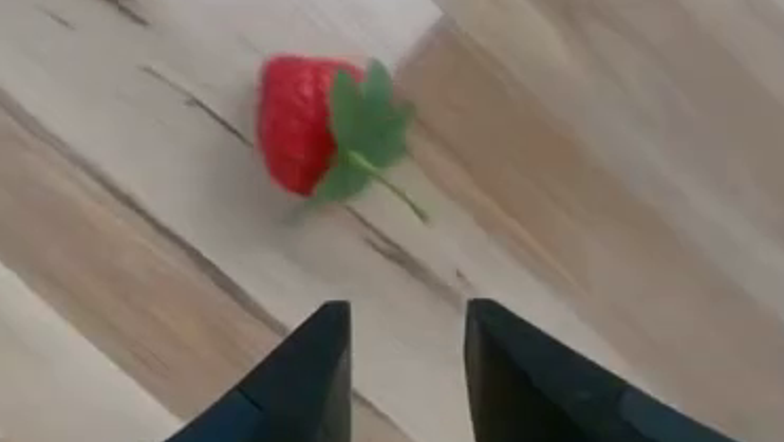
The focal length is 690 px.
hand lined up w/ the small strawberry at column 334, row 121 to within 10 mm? No.
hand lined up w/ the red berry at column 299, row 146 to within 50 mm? Yes.
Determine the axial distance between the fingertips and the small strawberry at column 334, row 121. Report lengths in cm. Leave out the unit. 6.4
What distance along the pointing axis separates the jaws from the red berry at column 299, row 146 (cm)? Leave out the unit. 6.5
